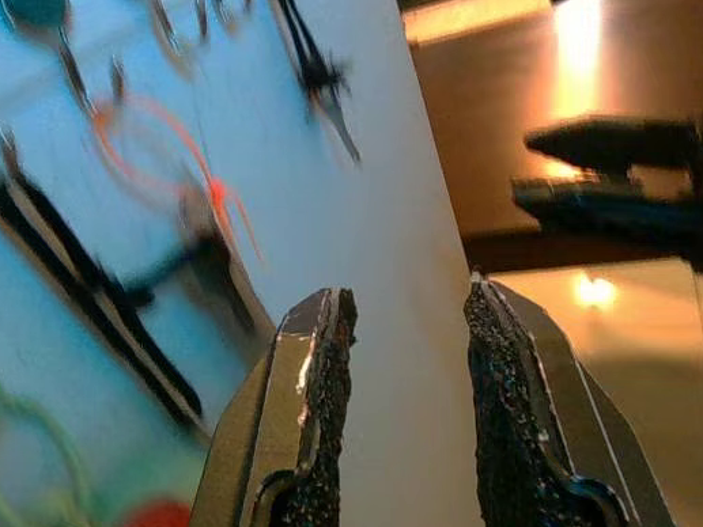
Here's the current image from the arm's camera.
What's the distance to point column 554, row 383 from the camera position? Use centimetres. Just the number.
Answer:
7.8
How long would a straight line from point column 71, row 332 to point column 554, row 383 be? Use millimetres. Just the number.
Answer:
127
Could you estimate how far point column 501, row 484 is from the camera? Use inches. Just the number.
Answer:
3.2
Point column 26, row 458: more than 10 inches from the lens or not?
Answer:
no
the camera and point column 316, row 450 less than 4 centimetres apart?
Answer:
no
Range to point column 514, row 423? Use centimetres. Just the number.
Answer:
7.7
